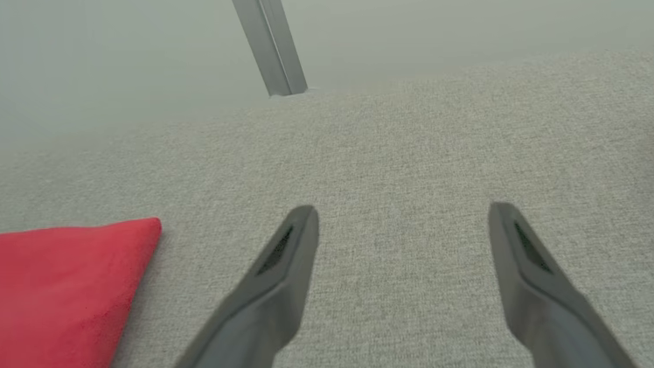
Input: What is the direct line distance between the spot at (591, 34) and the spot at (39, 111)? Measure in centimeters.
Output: 99.5
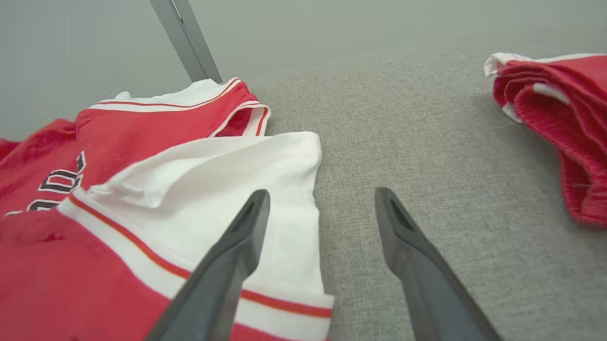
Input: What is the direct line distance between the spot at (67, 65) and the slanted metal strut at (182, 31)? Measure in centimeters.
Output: 30.1
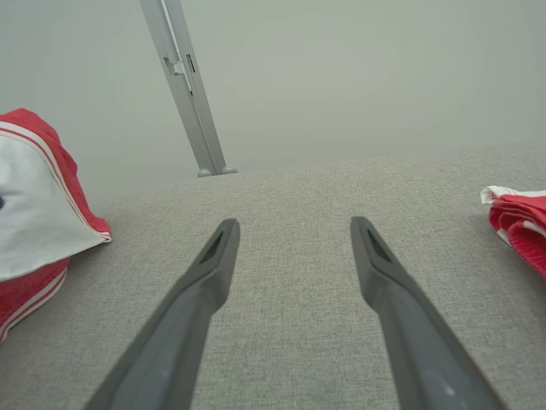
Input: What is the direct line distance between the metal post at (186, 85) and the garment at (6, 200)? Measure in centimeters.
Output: 49.4
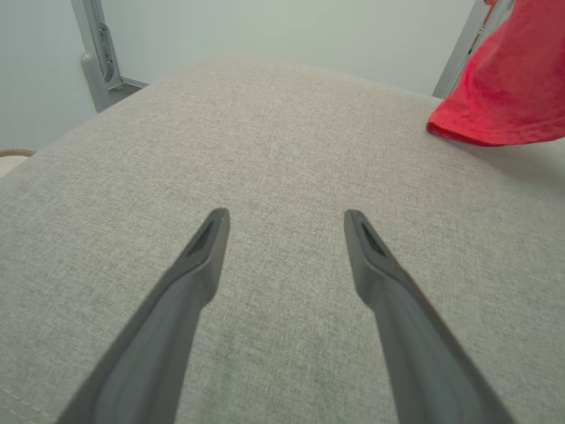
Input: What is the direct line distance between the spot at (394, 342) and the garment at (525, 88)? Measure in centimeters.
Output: 29.5
